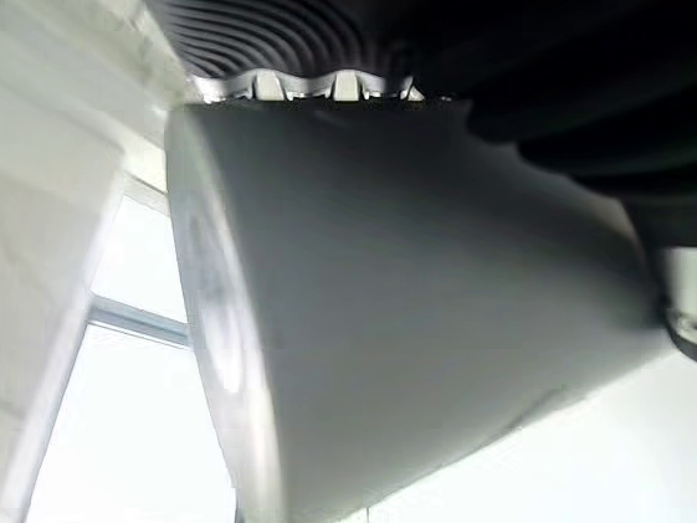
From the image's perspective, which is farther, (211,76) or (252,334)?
(211,76)

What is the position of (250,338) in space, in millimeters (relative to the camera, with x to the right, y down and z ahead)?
(-17, 13, 68)

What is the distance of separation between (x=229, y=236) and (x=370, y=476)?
5.7cm

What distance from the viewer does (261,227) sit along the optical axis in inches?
2.61

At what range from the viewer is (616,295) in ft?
0.27

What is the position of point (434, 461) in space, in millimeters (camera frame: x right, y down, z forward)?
(19, 45, 85)

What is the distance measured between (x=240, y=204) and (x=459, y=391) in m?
0.06

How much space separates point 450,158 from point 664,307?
0.06 m

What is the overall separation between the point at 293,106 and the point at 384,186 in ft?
0.07

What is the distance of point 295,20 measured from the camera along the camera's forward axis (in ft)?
0.24

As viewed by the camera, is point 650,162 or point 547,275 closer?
point 650,162

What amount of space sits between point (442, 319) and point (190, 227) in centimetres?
5.7

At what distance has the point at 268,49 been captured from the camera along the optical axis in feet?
0.27

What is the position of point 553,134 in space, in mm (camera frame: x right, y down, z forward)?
(33, -20, 61)

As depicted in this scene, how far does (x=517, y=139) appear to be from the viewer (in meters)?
0.06

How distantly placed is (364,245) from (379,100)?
4.4 centimetres

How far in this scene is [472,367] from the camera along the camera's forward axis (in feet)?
0.25

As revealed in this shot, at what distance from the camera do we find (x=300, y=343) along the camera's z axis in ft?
0.22

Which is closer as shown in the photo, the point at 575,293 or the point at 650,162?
the point at 650,162

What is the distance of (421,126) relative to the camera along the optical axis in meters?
0.08

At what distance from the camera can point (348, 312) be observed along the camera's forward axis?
6.9 centimetres
